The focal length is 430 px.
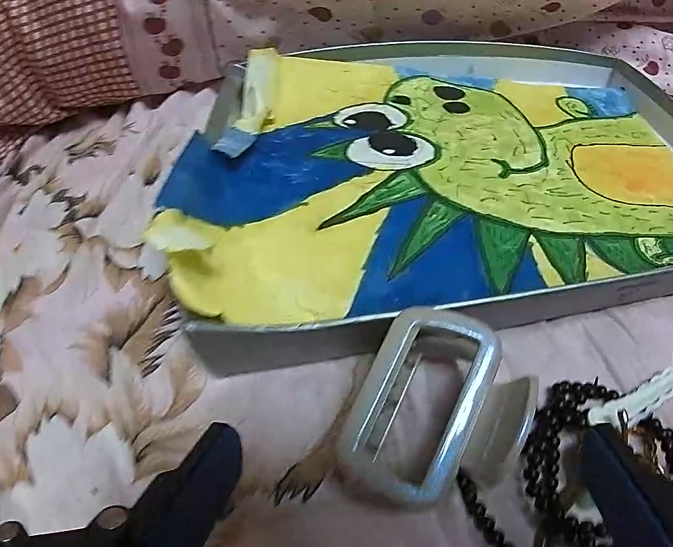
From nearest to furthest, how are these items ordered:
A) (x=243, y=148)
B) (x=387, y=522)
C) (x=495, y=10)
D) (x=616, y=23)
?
(x=387, y=522) → (x=243, y=148) → (x=495, y=10) → (x=616, y=23)

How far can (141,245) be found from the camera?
0.732 ft

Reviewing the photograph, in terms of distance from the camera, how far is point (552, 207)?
0.217m

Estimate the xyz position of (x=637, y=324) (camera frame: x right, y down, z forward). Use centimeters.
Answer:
(14.0, 2.2, 16.3)

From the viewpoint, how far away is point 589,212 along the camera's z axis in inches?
8.41

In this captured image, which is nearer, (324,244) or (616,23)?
(324,244)

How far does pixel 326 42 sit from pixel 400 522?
33.8 centimetres

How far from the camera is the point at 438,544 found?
0.114 meters

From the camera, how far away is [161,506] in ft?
0.243

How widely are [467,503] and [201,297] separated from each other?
0.118 meters

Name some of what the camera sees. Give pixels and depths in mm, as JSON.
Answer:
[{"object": "silver buckle", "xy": [423, 407], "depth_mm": 150}]

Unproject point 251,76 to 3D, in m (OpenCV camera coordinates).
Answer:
(-0.065, -0.142, 0.285)

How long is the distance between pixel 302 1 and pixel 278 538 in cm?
33.1

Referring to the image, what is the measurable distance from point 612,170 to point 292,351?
23.9cm

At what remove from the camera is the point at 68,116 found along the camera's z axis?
13.24 inches

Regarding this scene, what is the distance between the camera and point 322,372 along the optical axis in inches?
6.46

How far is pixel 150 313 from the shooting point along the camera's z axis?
0.191 m

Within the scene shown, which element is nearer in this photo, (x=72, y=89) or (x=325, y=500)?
(x=325, y=500)
